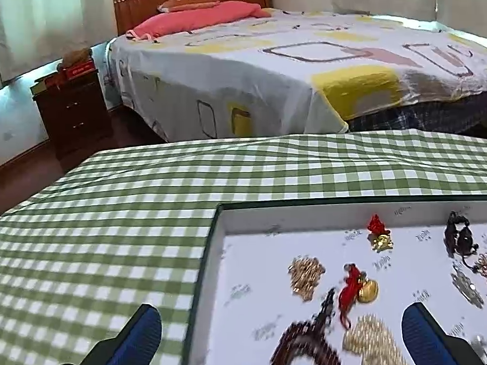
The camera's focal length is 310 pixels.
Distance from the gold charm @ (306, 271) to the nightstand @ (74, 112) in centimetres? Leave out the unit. 200.6
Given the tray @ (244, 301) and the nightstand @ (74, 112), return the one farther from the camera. nightstand
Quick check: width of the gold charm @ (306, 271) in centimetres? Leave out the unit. 2.8
